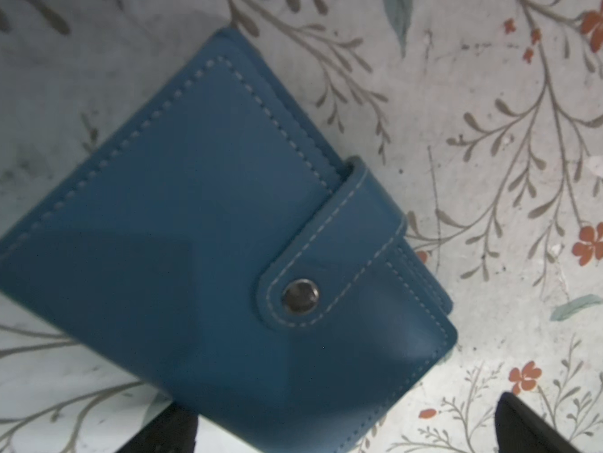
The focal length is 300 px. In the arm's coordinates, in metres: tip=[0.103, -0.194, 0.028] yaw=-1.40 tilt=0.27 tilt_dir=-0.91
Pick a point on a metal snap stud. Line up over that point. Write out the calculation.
Metal snap stud: pixel (301, 296)
Where the gripper would land: (341, 411)
Error right in the picture: about -0.011 m
Error up in the picture: about 0.041 m
Picture right, in the arm's axes = (cos(yaw), sin(yaw)) = (cos(-1.40), sin(-1.40)) = (0.170, -0.985)
Picture up, in the arm's axes = (-sin(yaw), cos(yaw)) = (0.985, 0.170)
Move = error right * picture right + error up * picture up = -0.011 * (0.170, -0.985) + 0.041 * (0.985, 0.170) = (0.039, 0.018) m
Goal = tip + move = (0.103, -0.194) + (0.039, 0.018) = (0.142, -0.176) m
Distance to move = sqrt(0.039^2 + 0.018^2) = 0.043 m
Lined up already (within 0.02 m)? 0.043 >= 0.02, so no
